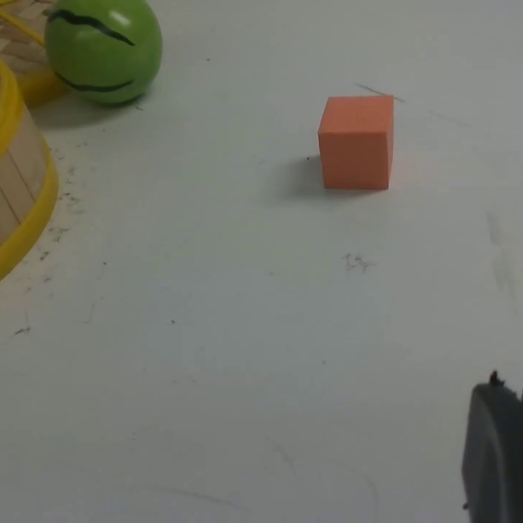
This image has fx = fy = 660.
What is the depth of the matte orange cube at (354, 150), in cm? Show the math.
Physical span ≈ 4.7 cm
Edge pixels: (354, 189), (356, 97)
Span in the image = √((356 - 354)² + (189 - 97)²) = 92 px
Depth = focal length · physical span / span in the image = 660 · 4.7 / 92 = 33.7 cm
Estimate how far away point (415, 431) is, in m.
0.24
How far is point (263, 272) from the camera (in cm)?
31.4
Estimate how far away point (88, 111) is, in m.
0.46
